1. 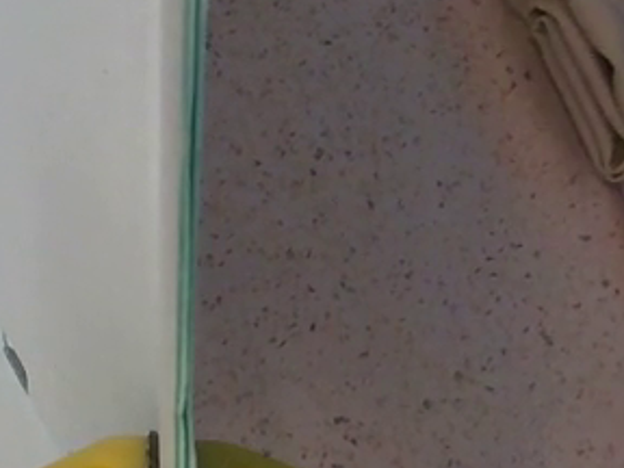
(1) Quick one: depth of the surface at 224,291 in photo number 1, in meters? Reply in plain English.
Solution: I'd say 0.304 meters.
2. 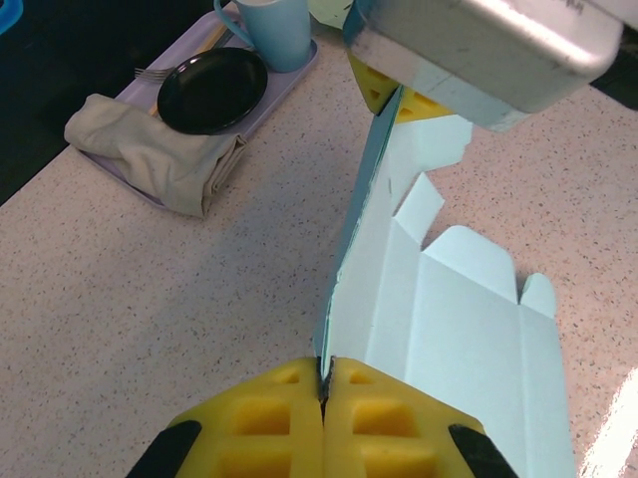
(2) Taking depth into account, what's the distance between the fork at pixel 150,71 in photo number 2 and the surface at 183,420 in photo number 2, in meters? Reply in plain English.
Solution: Best guess: 0.598 meters.
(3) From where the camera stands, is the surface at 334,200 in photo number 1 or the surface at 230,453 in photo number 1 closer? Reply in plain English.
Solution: The surface at 230,453 in photo number 1, I think.
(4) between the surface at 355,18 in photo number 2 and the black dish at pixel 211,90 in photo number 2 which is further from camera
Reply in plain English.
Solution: The black dish at pixel 211,90 in photo number 2 is the more distant one.
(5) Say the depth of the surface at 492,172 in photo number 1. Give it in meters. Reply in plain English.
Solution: Approximately 0.360 meters.
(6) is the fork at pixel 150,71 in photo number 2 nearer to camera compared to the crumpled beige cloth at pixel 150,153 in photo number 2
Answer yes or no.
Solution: No
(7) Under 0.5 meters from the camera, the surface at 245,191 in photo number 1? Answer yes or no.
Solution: Yes
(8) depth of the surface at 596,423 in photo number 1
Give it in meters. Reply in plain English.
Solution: The surface at 596,423 in photo number 1 sits about 0.369 meters away.
